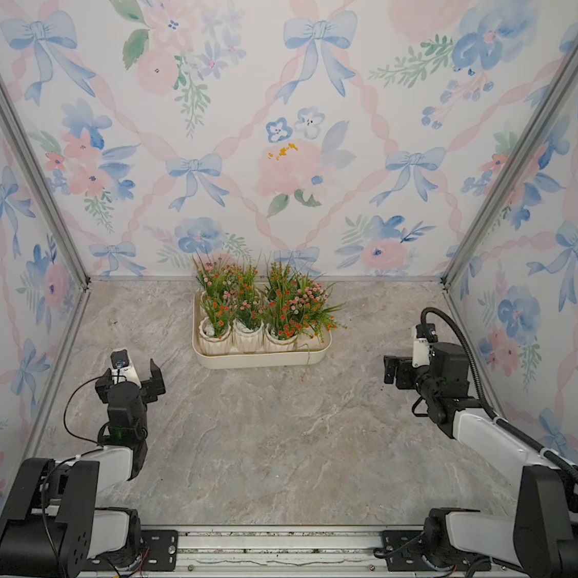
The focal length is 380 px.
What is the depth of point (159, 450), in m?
0.888
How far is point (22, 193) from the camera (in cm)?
95.3
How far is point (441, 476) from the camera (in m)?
0.856
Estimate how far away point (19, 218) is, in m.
0.932
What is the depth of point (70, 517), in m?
0.439
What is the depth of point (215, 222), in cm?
111.4
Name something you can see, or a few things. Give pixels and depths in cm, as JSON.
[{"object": "pink gypsophila in white pot", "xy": [214, 277], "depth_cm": 100.1}, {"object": "pink gypsophila pot", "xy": [249, 325], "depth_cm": 103.1}]
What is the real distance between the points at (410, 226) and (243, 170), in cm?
52.1
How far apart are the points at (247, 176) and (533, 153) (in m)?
0.683
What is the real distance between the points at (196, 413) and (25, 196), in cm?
69.8
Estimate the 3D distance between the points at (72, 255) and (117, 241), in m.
0.150
